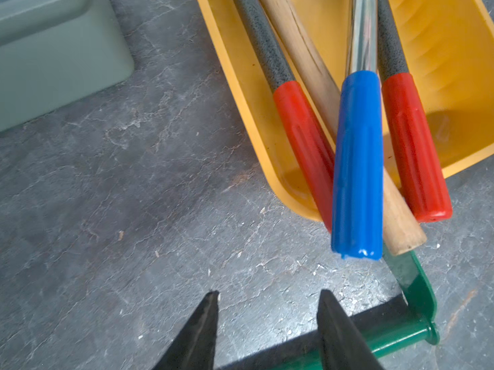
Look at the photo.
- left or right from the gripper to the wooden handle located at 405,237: Right.
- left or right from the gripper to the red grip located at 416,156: Right.
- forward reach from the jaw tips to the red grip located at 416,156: 90 millimetres.
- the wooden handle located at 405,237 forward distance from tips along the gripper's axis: 53 millimetres.
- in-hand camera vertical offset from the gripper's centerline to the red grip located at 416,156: Up 29 millimetres.
